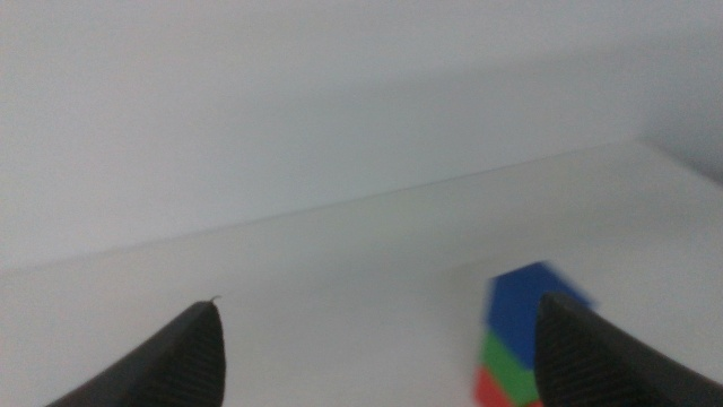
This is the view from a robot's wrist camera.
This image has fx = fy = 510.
Input: What is the depth value of the point at [271, 129] (cm)? Number only.
Output: 62
Input: distance the point at [471, 243] and the point at [275, 334]
Give it in cm. Number only.
Output: 28
Input: i need the depth for the point at [166, 39]
Give it in cm. Number only.
Output: 52
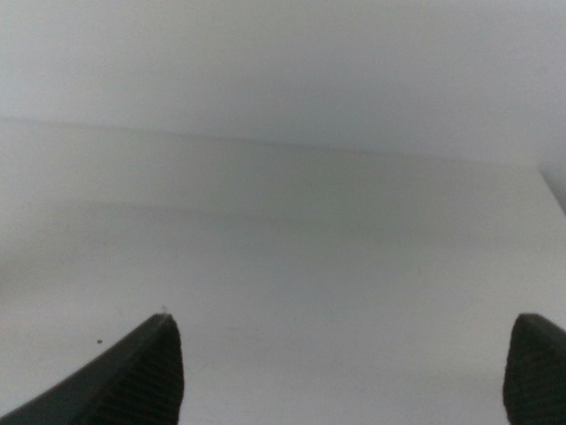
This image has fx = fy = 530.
Input: What is the depth value of the point at [72, 294] (cm)? Number only.
Output: 39
Input: distance the point at [552, 231] and the point at [383, 260]
Give it in cm. Number only.
Output: 18
Input: i need the depth for the point at [258, 103]
Give it in cm. Number only.
Output: 63
